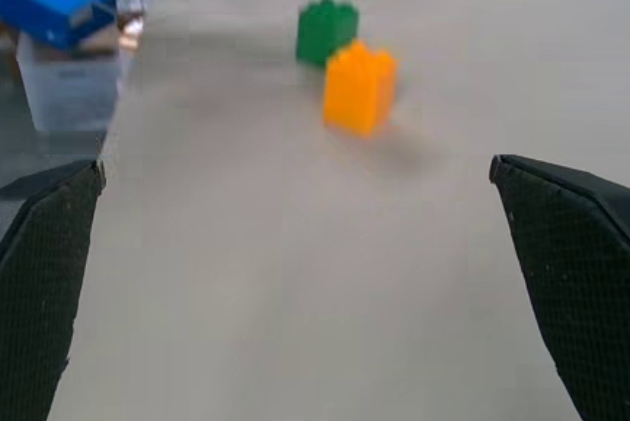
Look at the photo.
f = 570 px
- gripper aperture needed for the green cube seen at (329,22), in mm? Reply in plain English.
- About 42 mm.
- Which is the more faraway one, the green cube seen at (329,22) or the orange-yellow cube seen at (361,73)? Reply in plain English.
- The green cube is farther.
